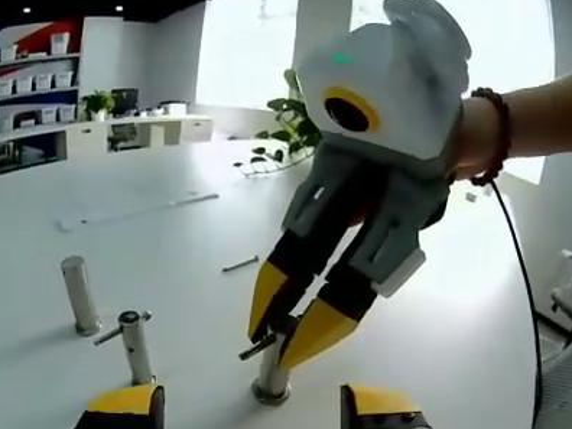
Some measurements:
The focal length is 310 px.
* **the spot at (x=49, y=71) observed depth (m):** 3.42
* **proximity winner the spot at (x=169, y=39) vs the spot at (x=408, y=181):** spot at (x=408, y=181)
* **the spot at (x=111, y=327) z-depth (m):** 0.21
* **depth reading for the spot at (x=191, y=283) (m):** 0.29
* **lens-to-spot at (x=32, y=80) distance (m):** 3.18
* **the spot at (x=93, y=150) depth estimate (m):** 2.38
